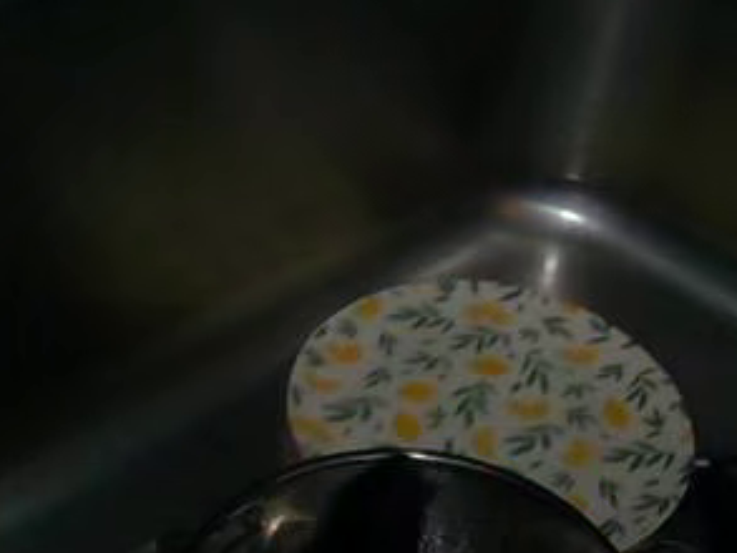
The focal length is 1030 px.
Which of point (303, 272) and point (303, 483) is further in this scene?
point (303, 272)

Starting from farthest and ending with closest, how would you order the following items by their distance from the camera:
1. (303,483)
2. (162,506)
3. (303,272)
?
(303,272) > (162,506) > (303,483)

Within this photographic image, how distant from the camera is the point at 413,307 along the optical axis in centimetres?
49.5

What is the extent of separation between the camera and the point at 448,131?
0.499 m

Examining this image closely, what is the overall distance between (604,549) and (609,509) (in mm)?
117

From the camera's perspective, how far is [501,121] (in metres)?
0.514

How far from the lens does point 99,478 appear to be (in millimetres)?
392

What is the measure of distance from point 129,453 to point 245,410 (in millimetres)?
53

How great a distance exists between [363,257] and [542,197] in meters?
0.105

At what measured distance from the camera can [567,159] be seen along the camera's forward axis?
1.740ft

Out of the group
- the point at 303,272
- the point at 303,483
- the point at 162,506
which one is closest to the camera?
the point at 303,483

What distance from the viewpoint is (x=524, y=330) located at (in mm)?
492

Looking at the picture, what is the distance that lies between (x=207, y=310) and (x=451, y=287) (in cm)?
12.8

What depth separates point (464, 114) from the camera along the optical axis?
1.640ft

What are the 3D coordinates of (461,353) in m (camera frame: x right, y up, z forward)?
(0.044, -0.036, 0.477)

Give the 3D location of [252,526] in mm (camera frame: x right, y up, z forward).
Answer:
(-33, -71, 293)

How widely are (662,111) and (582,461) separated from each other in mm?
186

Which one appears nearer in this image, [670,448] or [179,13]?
[179,13]

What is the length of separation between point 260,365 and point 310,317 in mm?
38

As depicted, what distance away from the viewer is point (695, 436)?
0.447 m

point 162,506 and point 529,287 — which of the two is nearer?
point 162,506

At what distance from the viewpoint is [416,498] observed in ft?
0.328

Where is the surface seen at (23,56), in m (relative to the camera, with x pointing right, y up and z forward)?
(-0.102, 0.065, 0.326)
